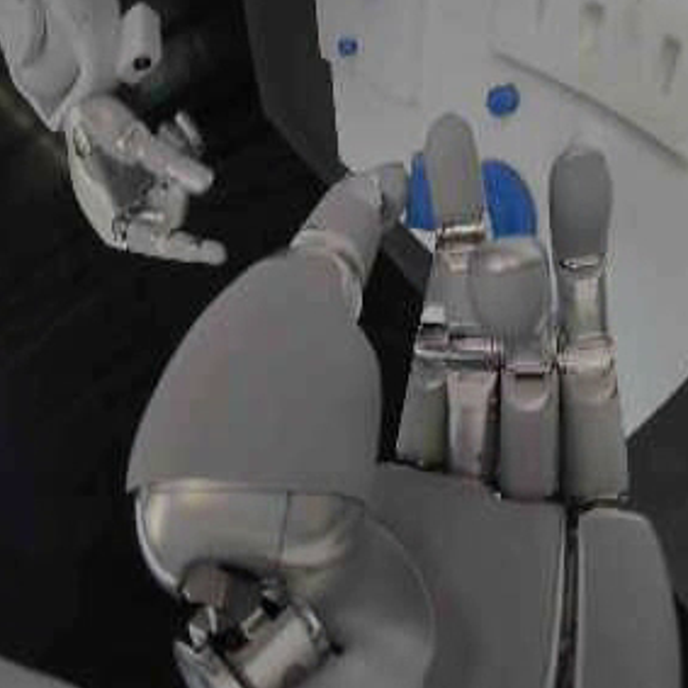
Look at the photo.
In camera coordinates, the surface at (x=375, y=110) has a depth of 10.6 in.
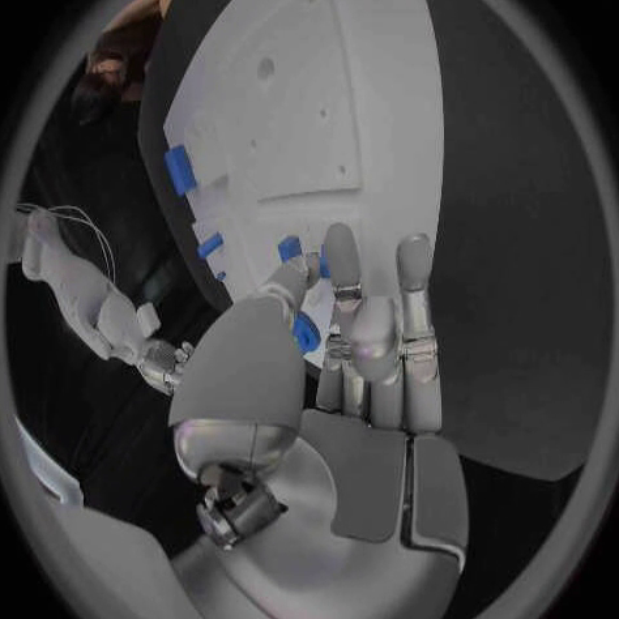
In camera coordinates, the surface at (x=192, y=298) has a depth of 49.7 in.
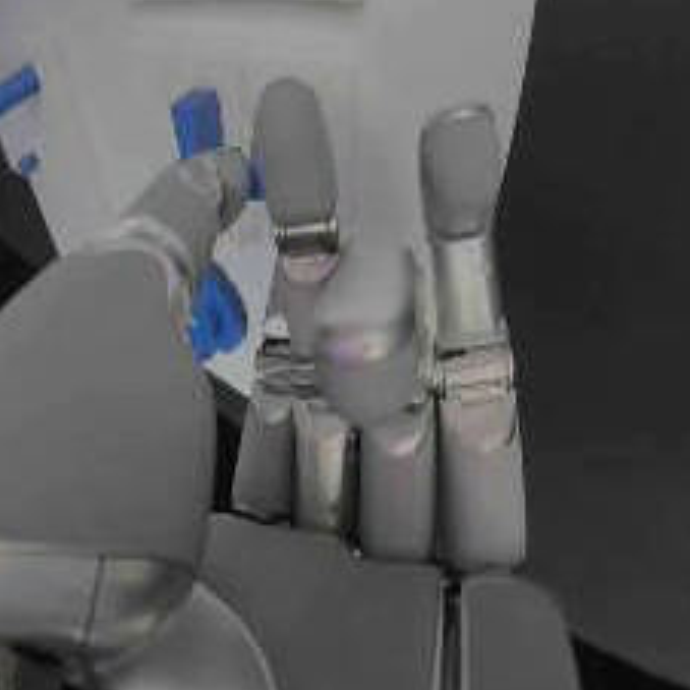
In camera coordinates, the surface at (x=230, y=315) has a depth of 9.0 in.
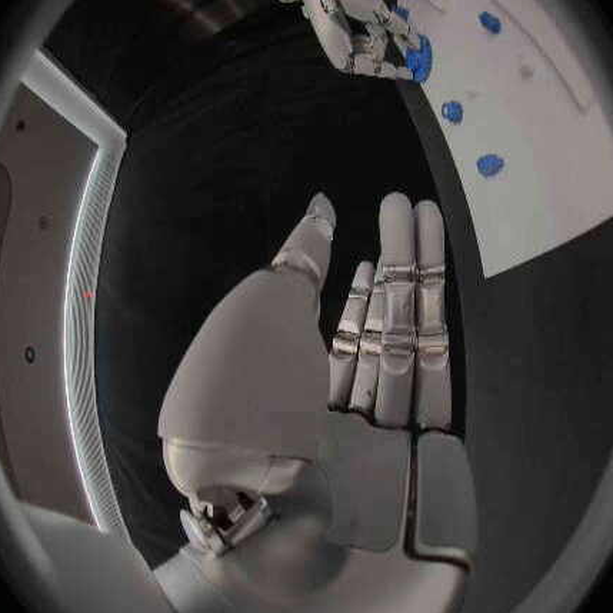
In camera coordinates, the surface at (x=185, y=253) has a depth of 30.2 in.
